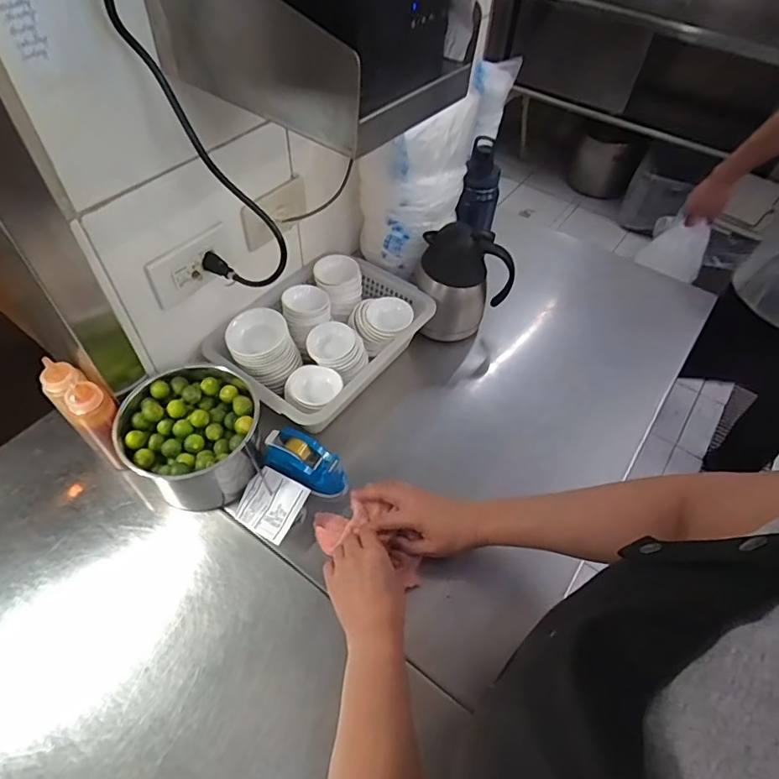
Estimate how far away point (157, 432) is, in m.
0.637
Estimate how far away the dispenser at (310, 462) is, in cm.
69.2
